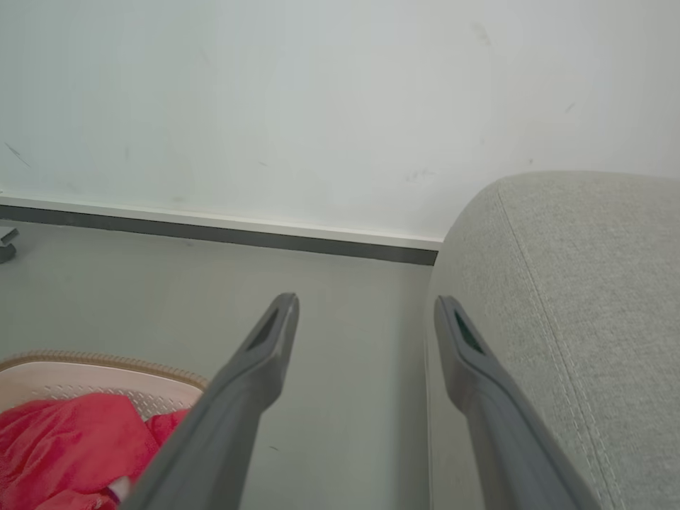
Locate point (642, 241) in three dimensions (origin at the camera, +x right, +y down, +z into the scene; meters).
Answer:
(0.220, -0.011, 0.230)

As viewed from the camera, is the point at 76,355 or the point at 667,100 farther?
the point at 667,100

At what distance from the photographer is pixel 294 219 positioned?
74.5cm

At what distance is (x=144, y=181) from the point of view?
0.756 meters

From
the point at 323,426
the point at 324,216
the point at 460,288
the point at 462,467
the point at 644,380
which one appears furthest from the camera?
the point at 324,216

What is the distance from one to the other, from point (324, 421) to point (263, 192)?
45.4 cm

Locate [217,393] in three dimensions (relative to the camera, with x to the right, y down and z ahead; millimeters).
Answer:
(-26, 30, 74)

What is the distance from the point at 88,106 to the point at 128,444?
62.1 centimetres

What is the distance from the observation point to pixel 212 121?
653mm

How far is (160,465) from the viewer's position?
5.8 centimetres

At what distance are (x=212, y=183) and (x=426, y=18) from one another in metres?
0.482

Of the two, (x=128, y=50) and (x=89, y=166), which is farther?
(x=89, y=166)

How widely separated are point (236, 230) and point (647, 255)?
0.713 meters

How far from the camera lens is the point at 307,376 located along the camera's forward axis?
0.542 meters

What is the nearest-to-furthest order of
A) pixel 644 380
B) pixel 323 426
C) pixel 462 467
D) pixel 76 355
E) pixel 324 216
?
pixel 644 380 < pixel 462 467 < pixel 76 355 < pixel 323 426 < pixel 324 216

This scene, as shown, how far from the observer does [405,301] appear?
67.3 cm

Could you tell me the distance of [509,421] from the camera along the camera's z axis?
61mm

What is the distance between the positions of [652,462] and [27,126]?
1024mm

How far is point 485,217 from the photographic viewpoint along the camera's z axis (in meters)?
0.338

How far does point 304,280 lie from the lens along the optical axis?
0.720 m

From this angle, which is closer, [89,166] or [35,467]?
[35,467]

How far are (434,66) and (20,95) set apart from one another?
2.494ft

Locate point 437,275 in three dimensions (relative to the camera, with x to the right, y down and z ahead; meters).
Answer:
(0.127, 0.026, 0.445)
